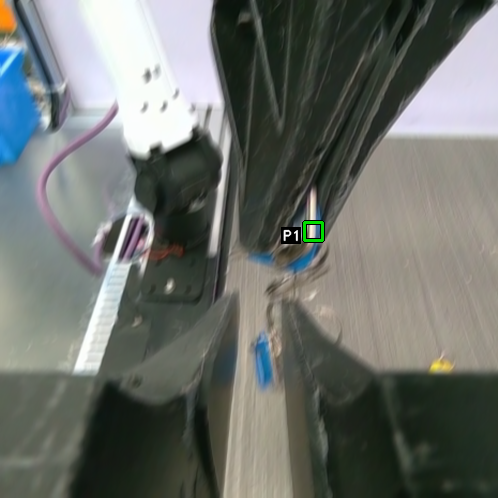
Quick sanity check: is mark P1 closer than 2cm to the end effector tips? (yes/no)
no
